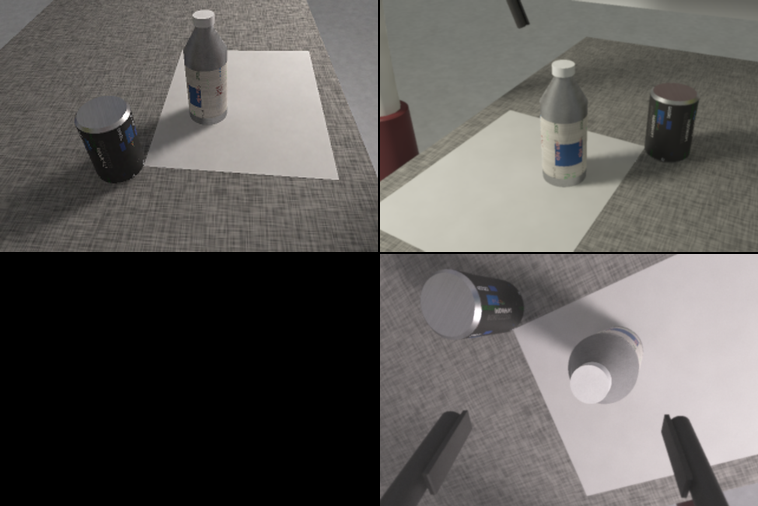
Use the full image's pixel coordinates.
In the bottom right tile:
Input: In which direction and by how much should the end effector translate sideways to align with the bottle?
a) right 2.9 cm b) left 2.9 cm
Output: a)
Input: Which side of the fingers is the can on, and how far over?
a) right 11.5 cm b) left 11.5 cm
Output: b)
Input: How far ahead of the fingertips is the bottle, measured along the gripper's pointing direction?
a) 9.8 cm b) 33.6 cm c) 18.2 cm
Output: a)
